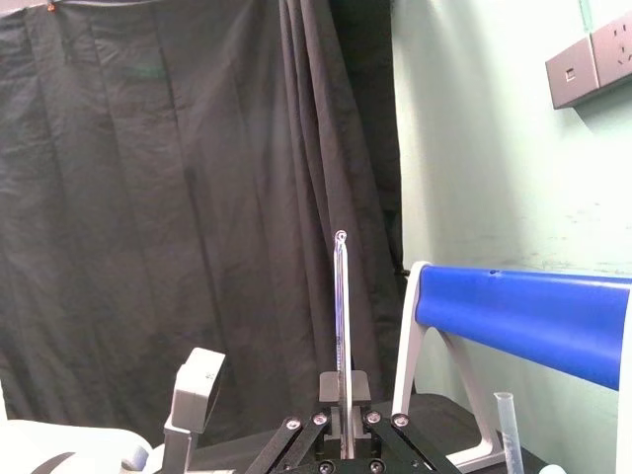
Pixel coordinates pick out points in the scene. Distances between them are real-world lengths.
Q1. How far is it from the spot at pixel (320, 129) over to the spot at pixel (144, 70)?
A1. ~24.9 inches

Q2. camera distance: the spot at pixel (534, 58) less than the spot at pixel (400, 118)? Answer yes or no.
A2. yes

Q3. Distance of the spot at pixel (320, 129) from the lens?
A3. ~35.5 inches

Q4. How far from the camera would you say the spot at pixel (144, 70) is?
A4. ~45.3 inches

